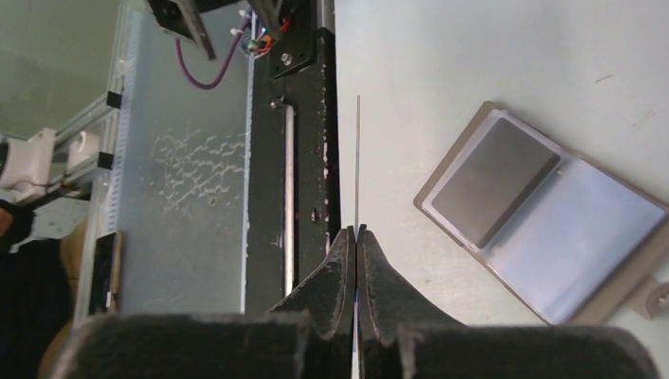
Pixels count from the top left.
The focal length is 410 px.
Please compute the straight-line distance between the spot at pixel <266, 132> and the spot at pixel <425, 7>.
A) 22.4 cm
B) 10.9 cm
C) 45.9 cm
A
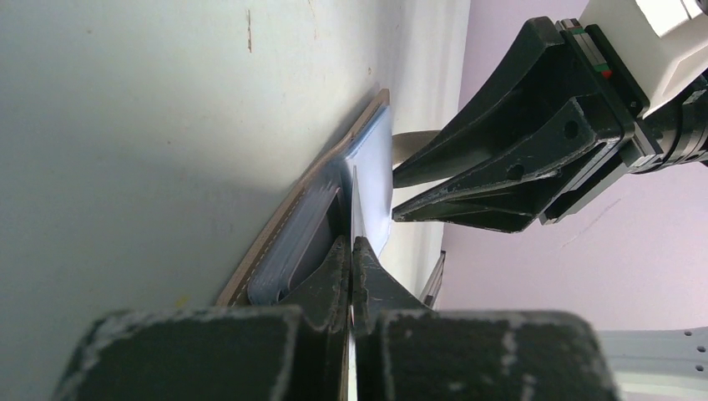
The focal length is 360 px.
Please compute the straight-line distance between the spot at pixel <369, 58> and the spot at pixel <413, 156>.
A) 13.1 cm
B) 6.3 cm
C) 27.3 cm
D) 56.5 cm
B
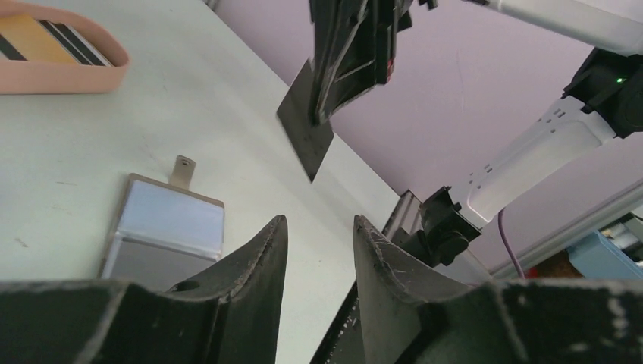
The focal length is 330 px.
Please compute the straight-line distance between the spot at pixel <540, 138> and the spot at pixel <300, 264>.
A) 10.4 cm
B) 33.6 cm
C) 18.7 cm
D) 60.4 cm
B
